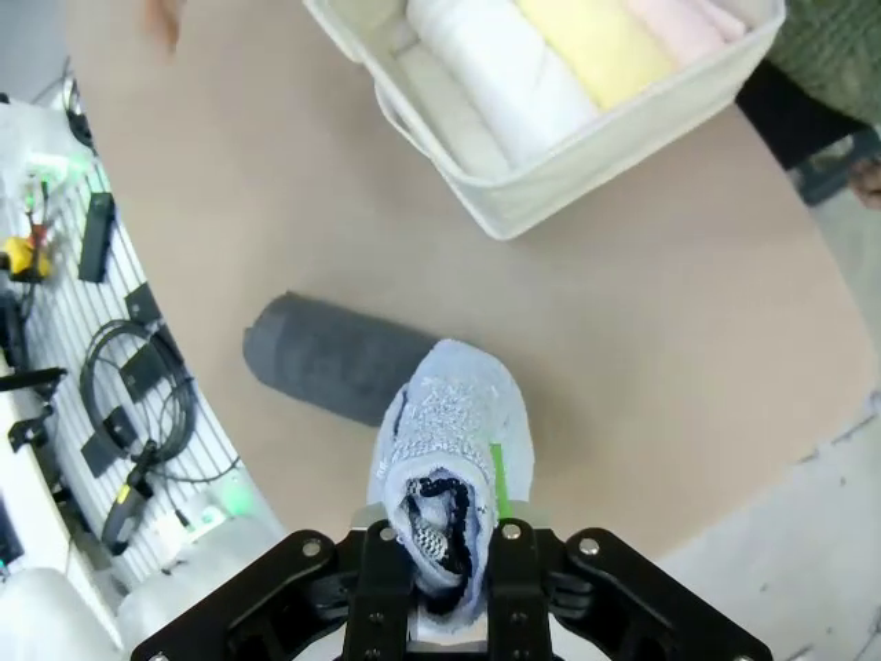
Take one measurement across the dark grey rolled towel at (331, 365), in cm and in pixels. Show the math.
Actual span ~ 8.1 cm
Edge pixels: (318, 405), (351, 310)
Apparent span = sqrt((351 - 318)**2 + (405 - 310)**2) = 101 px
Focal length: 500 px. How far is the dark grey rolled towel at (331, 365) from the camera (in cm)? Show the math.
Distance from the camera = focal length * actual span / apparent span = 500 * 8.1 / 101 = 40.1 cm
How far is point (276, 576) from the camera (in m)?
0.091
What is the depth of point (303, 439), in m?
0.465
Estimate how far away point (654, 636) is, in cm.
7.7
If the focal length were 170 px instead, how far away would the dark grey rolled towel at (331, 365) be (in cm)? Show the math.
Distance from the camera = focal length * actual span / apparent span = 170 * 8.1 / 101 = 13.6 cm
